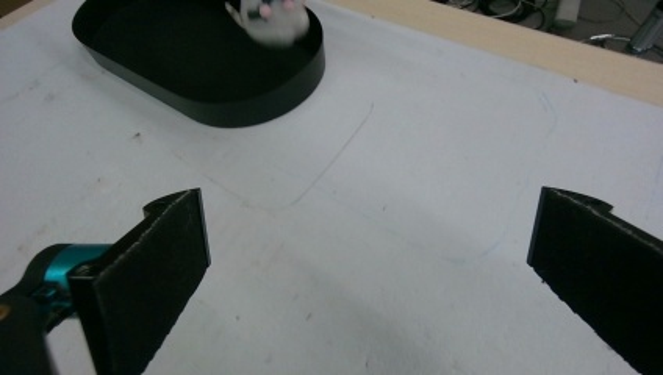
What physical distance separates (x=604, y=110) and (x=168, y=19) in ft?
1.458

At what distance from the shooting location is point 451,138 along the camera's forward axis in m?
0.265

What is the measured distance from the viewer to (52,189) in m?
0.277

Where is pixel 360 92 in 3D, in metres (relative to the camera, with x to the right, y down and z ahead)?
(0.026, -0.083, 0.300)

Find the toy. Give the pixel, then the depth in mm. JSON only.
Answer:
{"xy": [269, 17], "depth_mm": 298}

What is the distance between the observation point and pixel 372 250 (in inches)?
8.81

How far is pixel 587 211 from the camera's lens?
7.3 cm

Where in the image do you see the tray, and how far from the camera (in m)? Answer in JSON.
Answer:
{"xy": [258, 105], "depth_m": 0.274}

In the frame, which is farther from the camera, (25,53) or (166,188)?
(25,53)

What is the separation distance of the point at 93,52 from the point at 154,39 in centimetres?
6.4

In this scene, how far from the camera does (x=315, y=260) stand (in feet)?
0.736

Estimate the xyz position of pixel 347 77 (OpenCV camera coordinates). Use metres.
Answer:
(0.016, -0.101, 0.312)

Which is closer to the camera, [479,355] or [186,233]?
[186,233]

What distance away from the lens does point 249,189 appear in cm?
25.8

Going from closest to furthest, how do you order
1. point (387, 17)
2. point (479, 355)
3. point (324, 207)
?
point (479, 355) < point (324, 207) < point (387, 17)

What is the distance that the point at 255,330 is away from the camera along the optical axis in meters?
0.205

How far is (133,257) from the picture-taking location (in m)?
0.063

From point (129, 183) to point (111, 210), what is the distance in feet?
0.081

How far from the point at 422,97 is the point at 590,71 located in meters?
0.163
